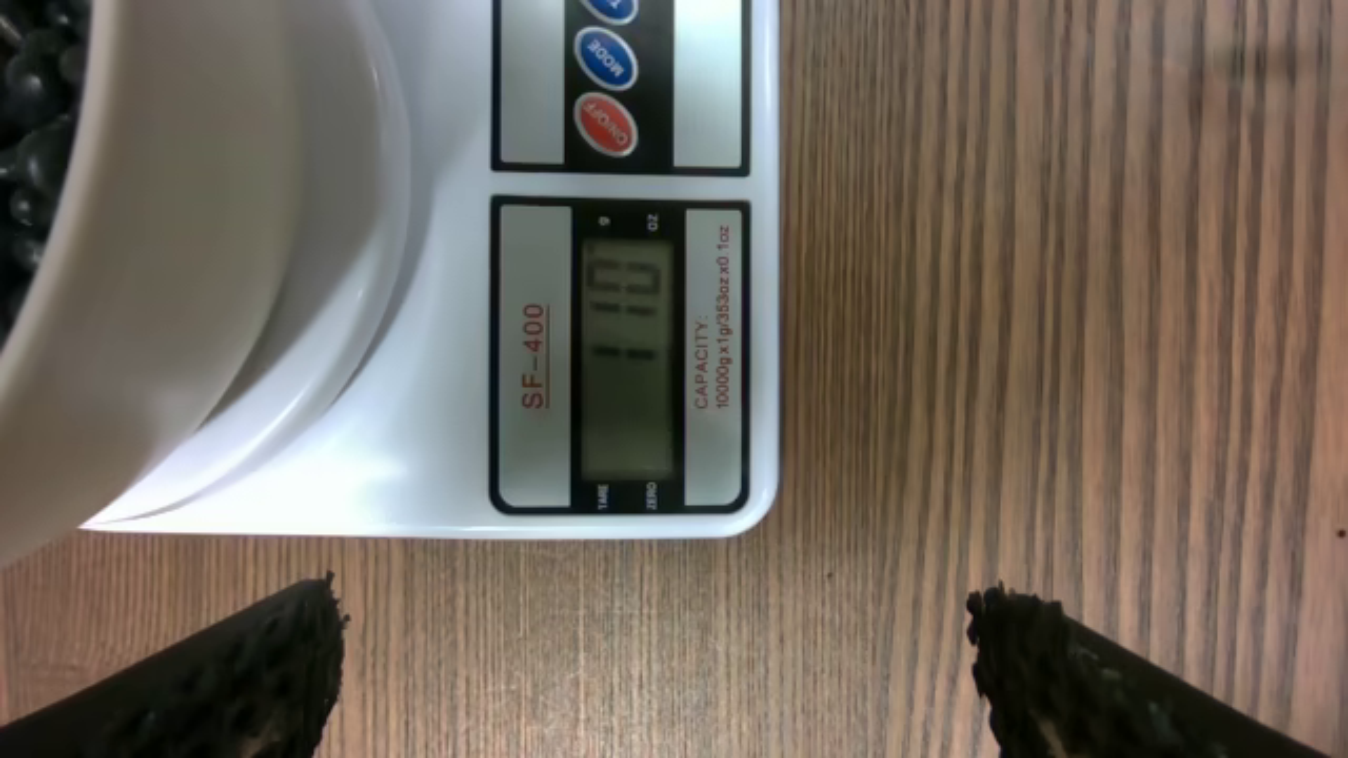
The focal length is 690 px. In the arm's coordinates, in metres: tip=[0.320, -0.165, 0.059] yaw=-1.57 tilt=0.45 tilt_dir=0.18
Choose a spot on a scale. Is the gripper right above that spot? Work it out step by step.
Scale: pixel (508, 382)
Going straight down, the gripper lands at: (693, 533)
Gap right in the picture ≈ -0.040 m
Gap up in the picture ≈ 0.032 m
Picture right, in the arm's axes = (cos(yaw), sin(yaw)) = (cos(-1.57), sin(-1.57)) = (0.001, -1.000)
Picture up, in the arm's axes = (-sin(yaw), cos(yaw)) = (1.000, 0.001)
Move = gap right * picture right + gap up * picture up = -0.040 * (0.001, -1.000) + 0.032 * (1.000, 0.001) = (0.032, 0.040) m
New position = tip + move = (0.320, -0.165) + (0.032, 0.040) = (0.352, -0.125) m
Length of the move = sqrt(0.032^2 + 0.040^2) = 0.051 m
Lined up (within 0.02 m)? 0.051 >= 0.02, so no
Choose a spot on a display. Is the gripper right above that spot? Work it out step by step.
Display: pixel (624, 264)
Going straight down, the gripper lands at: (693, 533)
Gap right in the picture ≈ -0.016 m
Gap up in the picture ≈ 0.058 m
Picture right, in the arm's axes = (cos(yaw), sin(yaw)) = (cos(-1.57), sin(-1.57)) = (0.001, -1.000)
Picture up, in the arm's axes = (-sin(yaw), cos(yaw)) = (1.000, 0.001)
Move = gap right * picture right + gap up * picture up = -0.016 * (0.001, -1.000) + 0.058 * (1.000, 0.001) = (0.058, 0.016) m
New position = tip + move = (0.320, -0.165) + (0.058, 0.016) = (0.378, -0.149) m
Length of the move = sqrt(0.058^2 + 0.016^2) = 0.060 m
Lined up (within 0.02 m)? 0.060 >= 0.02, so no
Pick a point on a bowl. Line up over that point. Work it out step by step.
Bowl: pixel (152, 293)
Going straight down, the gripper lands at: (693, 533)
Gap right in the picture ≈ -0.059 m
Gap up in the picture ≈ 0.043 m
Picture right, in the arm's axes = (cos(yaw), sin(yaw)) = (cos(-1.57), sin(-1.57)) = (0.001, -1.000)
Picture up, in the arm's axes = (-sin(yaw), cos(yaw)) = (1.000, 0.001)
Move = gap right * picture right + gap up * picture up = -0.059 * (0.001, -1.000) + 0.043 * (1.000, 0.001) = (0.043, 0.059) m
New position = tip + move = (0.320, -0.165) + (0.043, 0.059) = (0.363, -0.106) m
Length of the move = sqrt(0.043^2 + 0.059^2) = 0.073 m
Lined up already (within 0.02 m)? 0.073 >= 0.02, so no
